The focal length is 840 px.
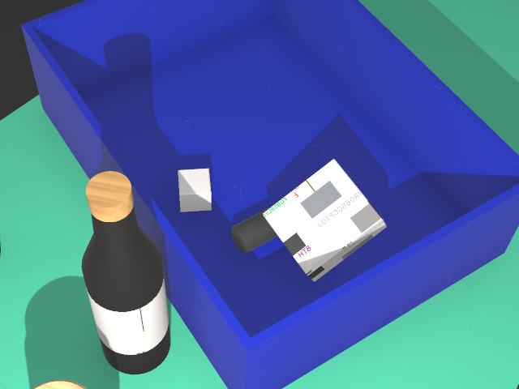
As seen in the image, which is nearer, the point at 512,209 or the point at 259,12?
the point at 512,209

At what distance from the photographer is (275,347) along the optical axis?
63.8 cm

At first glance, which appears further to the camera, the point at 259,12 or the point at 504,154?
the point at 259,12

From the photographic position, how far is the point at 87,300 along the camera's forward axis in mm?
764

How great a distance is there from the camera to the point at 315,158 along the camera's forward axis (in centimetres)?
86.7

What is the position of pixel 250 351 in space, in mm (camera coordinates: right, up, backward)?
(-7, -115, -614)

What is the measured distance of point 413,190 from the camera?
2.782 feet

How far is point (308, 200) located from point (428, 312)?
15.3 centimetres

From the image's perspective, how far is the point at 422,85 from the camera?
2.602 feet

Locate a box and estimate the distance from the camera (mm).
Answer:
(324,220), 743 mm

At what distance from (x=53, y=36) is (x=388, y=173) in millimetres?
362

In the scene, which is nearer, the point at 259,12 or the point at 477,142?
the point at 477,142

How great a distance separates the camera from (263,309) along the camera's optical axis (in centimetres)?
76.2

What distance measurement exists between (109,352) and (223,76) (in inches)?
14.11

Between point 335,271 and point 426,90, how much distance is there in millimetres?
191

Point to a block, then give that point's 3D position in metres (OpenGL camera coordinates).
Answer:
[195, 190], at (-0.062, 0.004, -0.800)

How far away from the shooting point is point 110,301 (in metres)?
0.618

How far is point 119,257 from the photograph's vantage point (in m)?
0.591

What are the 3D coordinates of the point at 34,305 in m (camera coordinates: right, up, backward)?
(-0.204, -0.101, -0.759)
